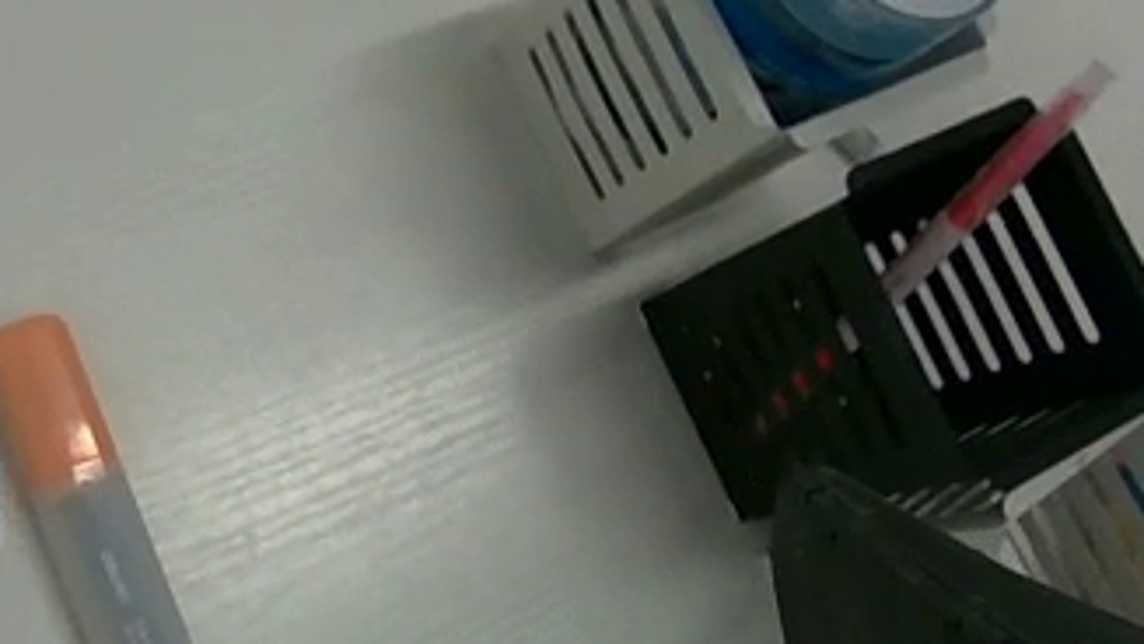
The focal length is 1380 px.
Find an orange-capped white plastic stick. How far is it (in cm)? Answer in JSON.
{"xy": [40, 393], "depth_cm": 34.5}
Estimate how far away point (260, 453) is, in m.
0.376
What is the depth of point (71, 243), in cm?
37.2
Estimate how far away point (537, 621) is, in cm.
39.2
